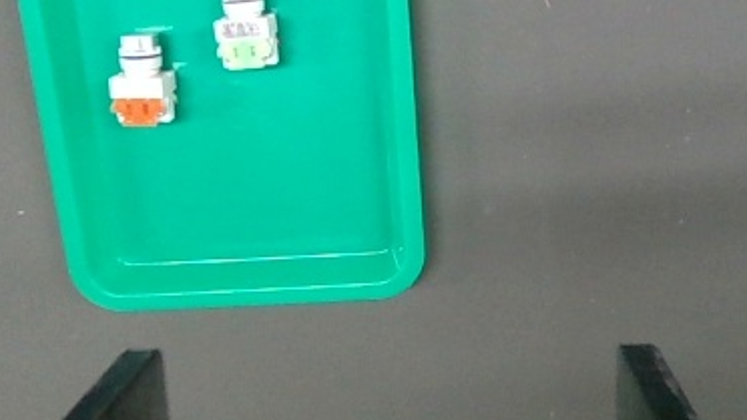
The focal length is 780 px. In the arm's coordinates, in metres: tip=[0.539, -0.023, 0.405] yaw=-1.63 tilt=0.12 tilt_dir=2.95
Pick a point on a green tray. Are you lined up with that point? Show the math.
Green tray: at (274, 195)
Going straight down, the gripper lands at: (437, 75)
Error right in the image ≈ -0.126 m
Error up in the image ≈ -0.089 m
Image right, in the arm's axes = (cos(yaw), sin(yaw)) = (cos(-1.63), sin(-1.63)) = (-0.059, -0.998)
Image up, in the arm's axes = (-sin(yaw), cos(yaw)) = (0.998, -0.059)
Move = error right · image right + error up · image up = -0.126 · (-0.059, -0.998) + (-0.089) · (0.998, -0.059) = (-0.081, 0.131) m
Target = tip + move = (0.539, -0.023) + (-0.081, 0.131) = (0.458, 0.108) m
Distance to move = √((-0.081)² + 0.131²) = 0.154 m
Lined up (within 0.02 m)? 0.154 ≥ 0.02, so no
